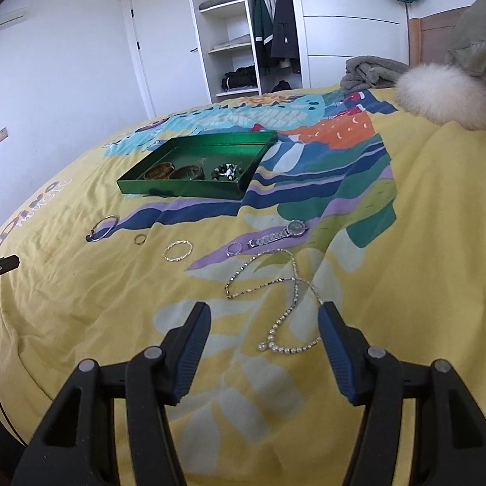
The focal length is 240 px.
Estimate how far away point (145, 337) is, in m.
0.208
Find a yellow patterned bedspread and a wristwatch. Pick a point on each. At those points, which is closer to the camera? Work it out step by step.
Yellow patterned bedspread: at (439, 236), depth ~ 12.9 cm
Wristwatch: at (297, 227), depth ~ 29.2 cm
Depths: 12.9 < 29.2
Answer: yellow patterned bedspread
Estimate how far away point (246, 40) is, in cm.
125.3
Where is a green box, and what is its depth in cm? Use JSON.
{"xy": [241, 149], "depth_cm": 50.7}
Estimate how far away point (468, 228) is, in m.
0.116
